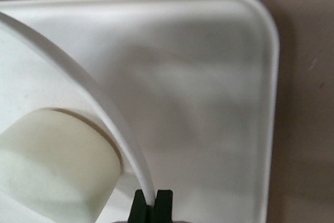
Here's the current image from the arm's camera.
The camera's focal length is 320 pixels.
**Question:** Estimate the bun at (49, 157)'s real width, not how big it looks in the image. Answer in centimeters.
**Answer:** approximately 6 cm

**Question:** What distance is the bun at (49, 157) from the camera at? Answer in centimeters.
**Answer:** approximately 15 cm

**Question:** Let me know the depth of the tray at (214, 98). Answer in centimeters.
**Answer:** approximately 21 cm

